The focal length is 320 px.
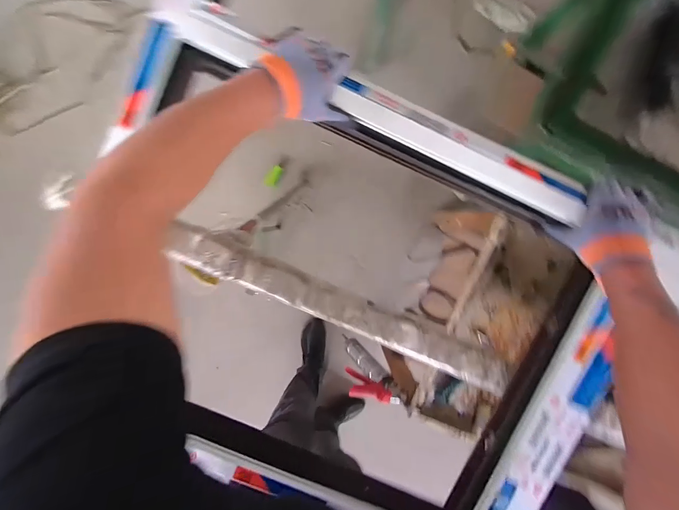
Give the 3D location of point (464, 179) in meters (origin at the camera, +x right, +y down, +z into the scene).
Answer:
(0.193, -0.118, 0.500)

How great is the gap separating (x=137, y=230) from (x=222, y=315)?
91.0cm

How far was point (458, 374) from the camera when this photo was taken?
22.61 inches

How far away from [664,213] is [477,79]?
2.856ft

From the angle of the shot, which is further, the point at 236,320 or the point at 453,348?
the point at 236,320

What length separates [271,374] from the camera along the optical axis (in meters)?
1.212

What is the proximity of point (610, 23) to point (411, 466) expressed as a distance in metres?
1.341

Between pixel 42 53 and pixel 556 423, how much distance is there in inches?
82.12

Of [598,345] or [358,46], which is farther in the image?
[358,46]

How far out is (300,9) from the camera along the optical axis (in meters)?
1.132

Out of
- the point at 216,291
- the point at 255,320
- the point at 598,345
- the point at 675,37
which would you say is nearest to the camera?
the point at 598,345

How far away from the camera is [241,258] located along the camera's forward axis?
1.769ft

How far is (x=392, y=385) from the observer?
2.916 ft

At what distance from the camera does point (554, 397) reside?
0.512m

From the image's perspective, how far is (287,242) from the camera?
1.298 metres

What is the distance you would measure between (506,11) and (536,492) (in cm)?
160.8

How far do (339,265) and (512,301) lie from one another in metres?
0.636

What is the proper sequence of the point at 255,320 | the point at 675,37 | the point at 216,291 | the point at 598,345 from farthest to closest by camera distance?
the point at 255,320
the point at 216,291
the point at 675,37
the point at 598,345

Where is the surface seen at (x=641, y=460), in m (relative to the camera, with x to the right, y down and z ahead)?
(0.277, 0.189, 0.296)

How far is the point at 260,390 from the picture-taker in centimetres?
116.7

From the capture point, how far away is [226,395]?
3.561 feet

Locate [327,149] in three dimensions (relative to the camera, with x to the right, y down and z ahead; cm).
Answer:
(-4.5, -38.4, 117.7)
